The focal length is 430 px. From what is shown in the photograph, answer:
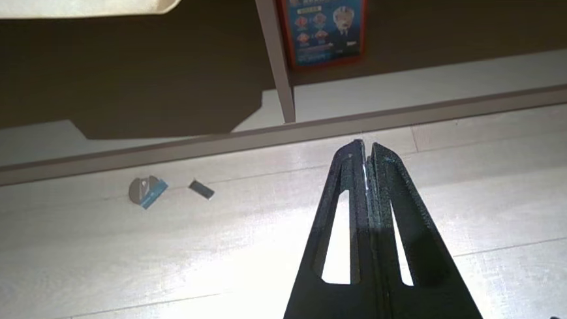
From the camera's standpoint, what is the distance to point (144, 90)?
783mm

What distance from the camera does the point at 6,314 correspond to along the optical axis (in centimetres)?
74.1

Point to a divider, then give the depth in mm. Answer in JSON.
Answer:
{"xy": [276, 53], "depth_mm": 560}

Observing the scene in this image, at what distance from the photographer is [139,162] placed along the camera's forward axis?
0.786 metres

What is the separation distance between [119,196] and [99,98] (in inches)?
6.96

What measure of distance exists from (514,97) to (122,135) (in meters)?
0.682

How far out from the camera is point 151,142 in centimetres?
74.7

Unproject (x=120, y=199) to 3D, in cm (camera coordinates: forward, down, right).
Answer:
(78.8, 7.2, -28.8)

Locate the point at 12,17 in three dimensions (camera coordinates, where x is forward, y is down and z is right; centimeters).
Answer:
(40.8, -12.7, -24.0)

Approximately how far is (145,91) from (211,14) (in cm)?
19.1

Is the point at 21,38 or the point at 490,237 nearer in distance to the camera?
the point at 490,237

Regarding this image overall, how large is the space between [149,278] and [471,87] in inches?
25.15

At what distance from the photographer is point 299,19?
0.652 m

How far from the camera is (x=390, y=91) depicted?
2.368 ft

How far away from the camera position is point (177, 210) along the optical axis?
2.521 feet

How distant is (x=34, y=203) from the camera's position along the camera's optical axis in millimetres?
807
